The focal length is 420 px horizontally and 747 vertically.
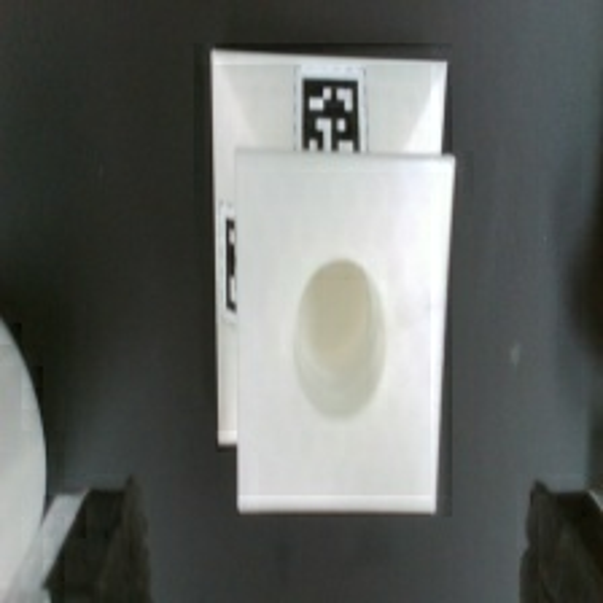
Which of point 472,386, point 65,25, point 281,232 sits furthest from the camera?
point 472,386

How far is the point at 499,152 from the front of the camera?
171 millimetres

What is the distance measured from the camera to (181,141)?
0.167 metres

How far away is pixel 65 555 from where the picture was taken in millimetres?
68

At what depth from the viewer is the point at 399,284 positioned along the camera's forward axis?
11.1 centimetres

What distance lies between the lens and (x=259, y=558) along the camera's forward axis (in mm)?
194

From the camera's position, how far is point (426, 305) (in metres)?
0.112

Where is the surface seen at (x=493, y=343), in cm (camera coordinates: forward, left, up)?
(18.2, -8.0, -1.1)

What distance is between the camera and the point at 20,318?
0.575 feet

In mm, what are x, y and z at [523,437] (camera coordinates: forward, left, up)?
(188, -96, -35)

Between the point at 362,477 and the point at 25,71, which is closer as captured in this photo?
the point at 362,477

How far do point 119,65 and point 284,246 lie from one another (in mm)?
94

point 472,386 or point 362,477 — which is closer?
point 362,477

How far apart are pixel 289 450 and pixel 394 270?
0.129 ft

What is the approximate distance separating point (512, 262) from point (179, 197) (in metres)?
0.138

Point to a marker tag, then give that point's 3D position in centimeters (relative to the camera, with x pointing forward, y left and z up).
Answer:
[329, 114], at (15.0, -0.8, 3.6)

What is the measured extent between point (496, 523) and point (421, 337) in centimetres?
11.2

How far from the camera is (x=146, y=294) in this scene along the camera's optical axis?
6.91 inches
